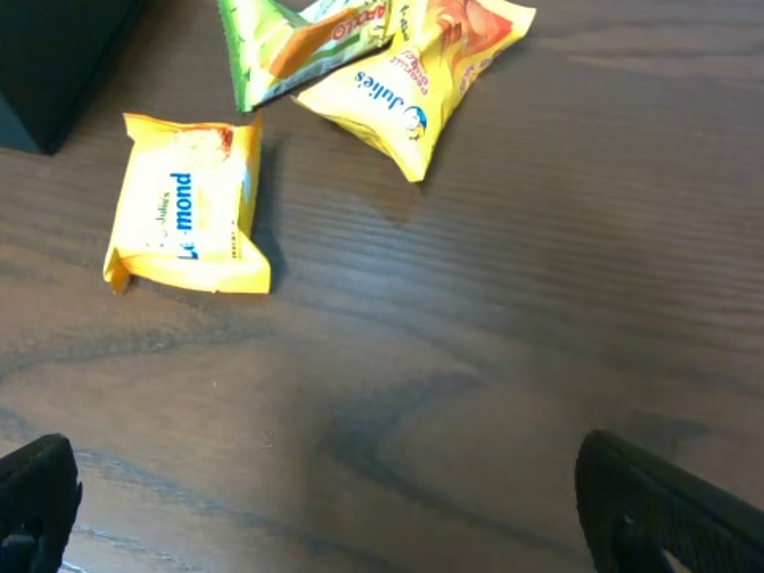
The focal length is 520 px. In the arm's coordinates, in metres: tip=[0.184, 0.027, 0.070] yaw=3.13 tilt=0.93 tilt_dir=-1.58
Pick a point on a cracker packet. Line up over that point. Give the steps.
Cracker packet: at (288, 46)
Going straight down, the gripper lands at: (319, 513)
Offset right in the image ≈ -0.015 m
Offset up in the image ≈ 0.186 m
Image right, in the arm's axes = (cos(yaw), sin(yaw)) = (cos(3.13), sin(3.13)) = (-1.000, 0.012)
Image up, in the arm's axes = (-sin(yaw), cos(yaw)) = (-0.012, -1.000)
Move = offset right × image right + offset up × image up = -0.015 × (-1.000, 0.012) + 0.186 × (-0.012, -1.000) = (0.013, -0.186) m
Goal = tip + move = (0.184, 0.027) + (0.013, -0.186) = (0.197, -0.159) m
Length of the move = √(0.013² + (-0.186)²) = 0.186 m
Lined up before moving (within 0.02 m)? 0.186 ≥ 0.02, so no
